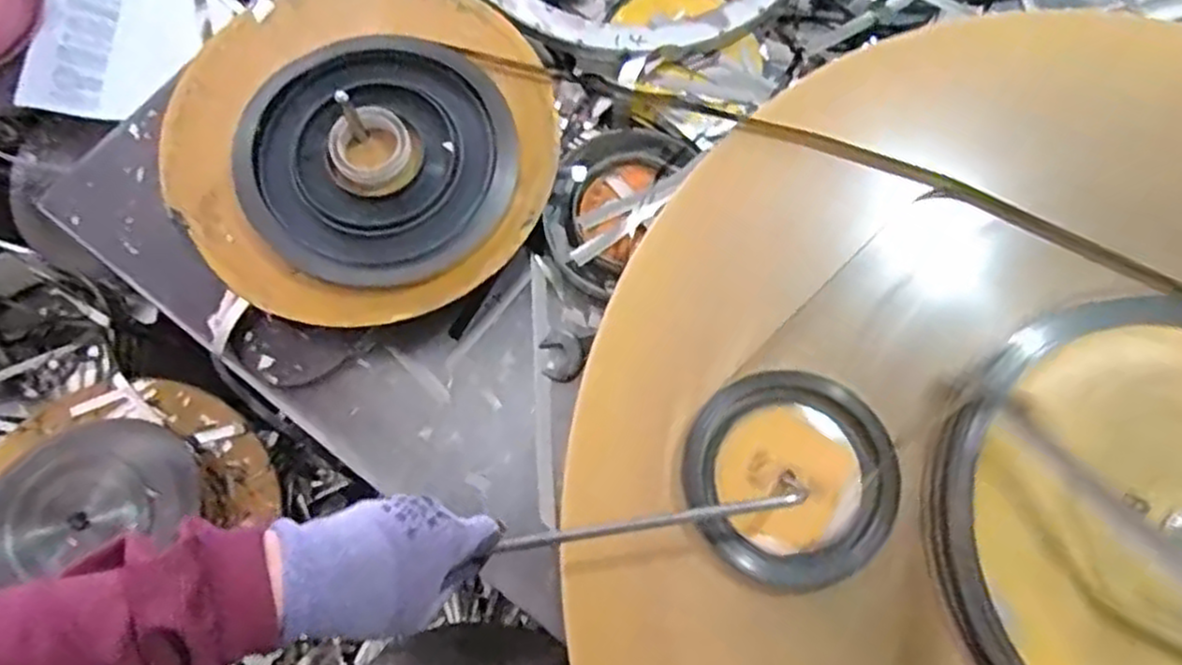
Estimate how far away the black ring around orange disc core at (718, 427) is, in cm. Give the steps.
Edges: (789, 370), (789, 591)
Actual size ~ 15.0 cm
Size in pixels = 591 - 370 = 221 px
Focal length ~ 740 px
Distance from the camera = focal length * actual size / size in pixels = 740 * 15.0 / 221 = 50.2 cm
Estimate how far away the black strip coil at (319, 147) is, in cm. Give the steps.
Edges: (232, 161), (517, 161)
Actual size ~ 21.5 cm
Size in pixels = 517 - 232 = 285 px
Distance from the camera = focal length * actual size / size in pixels = 740 * 21.5 / 285 = 55.8 cm
